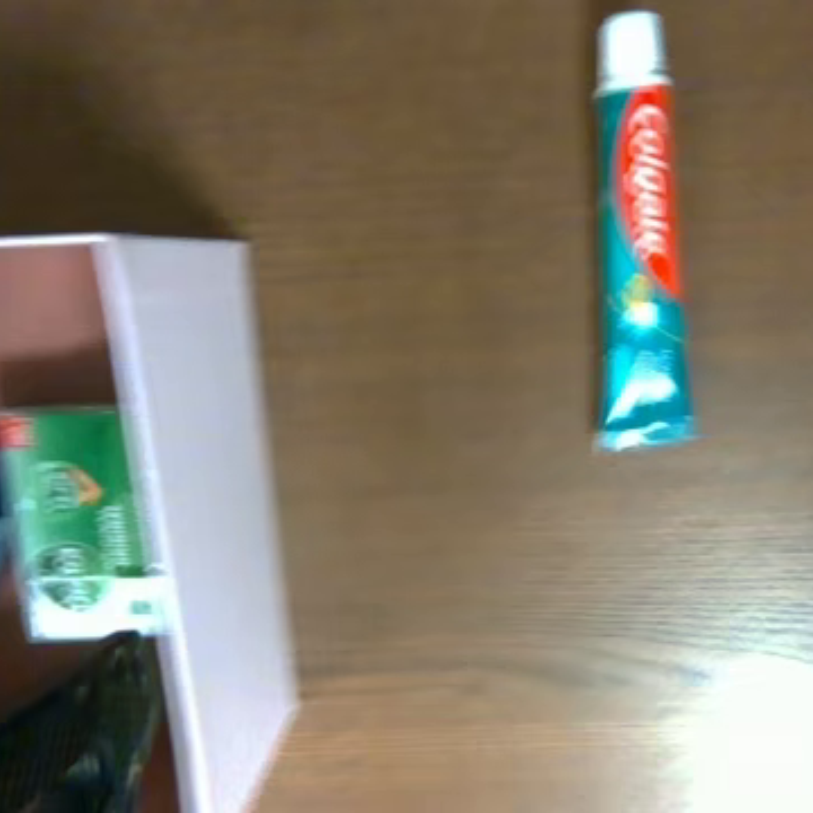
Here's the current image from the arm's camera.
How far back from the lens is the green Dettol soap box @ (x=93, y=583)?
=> I'd estimate 0.265 m.
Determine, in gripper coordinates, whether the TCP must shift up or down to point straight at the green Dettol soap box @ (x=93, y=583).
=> Move the gripper down.
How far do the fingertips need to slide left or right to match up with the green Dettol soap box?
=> 0.151 m left or so.
